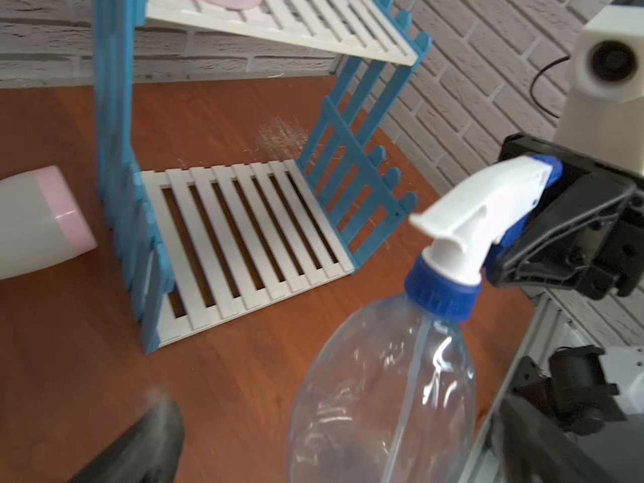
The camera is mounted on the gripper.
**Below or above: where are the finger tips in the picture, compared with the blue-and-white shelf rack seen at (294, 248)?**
Below

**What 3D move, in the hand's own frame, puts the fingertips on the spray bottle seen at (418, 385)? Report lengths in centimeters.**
3.1 centimeters right; 3.1 centimeters down; 3.3 centimeters forward

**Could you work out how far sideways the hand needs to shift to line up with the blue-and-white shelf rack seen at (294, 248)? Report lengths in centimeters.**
6.8 centimeters left

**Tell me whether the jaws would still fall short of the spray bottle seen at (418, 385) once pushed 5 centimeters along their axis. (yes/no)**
No

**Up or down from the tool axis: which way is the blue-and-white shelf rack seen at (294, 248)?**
Down

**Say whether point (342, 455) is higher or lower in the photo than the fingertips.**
Lower

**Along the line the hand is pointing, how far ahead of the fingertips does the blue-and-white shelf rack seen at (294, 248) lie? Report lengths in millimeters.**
Roughly 352 millimeters

